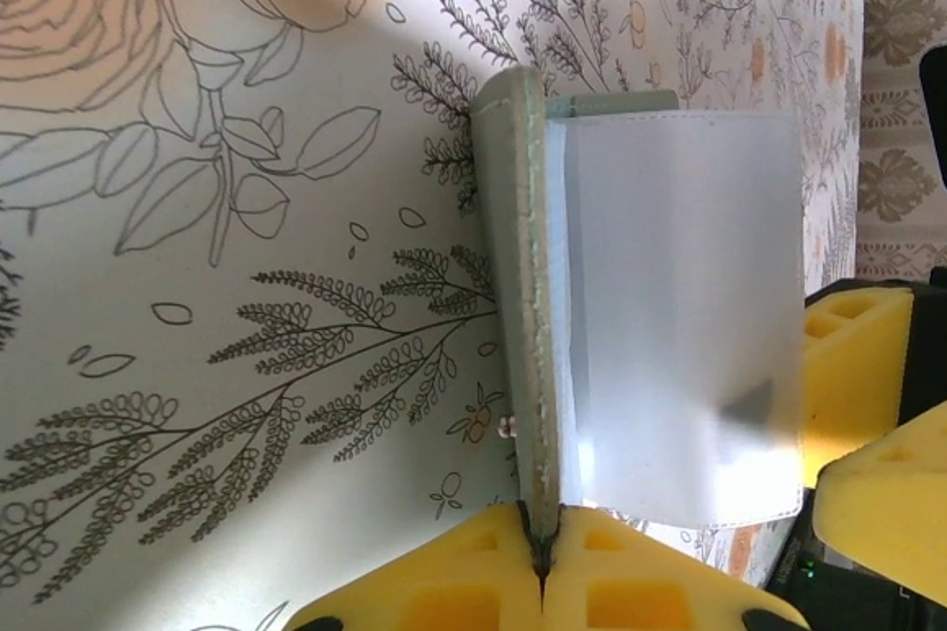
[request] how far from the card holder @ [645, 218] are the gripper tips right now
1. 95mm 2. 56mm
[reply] 2.
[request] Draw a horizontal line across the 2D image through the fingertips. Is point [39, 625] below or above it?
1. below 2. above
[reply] 1.
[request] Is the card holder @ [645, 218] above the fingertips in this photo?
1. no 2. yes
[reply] 2.
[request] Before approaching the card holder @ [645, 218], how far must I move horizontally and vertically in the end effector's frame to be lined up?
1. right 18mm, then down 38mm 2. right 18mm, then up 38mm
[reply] 2.
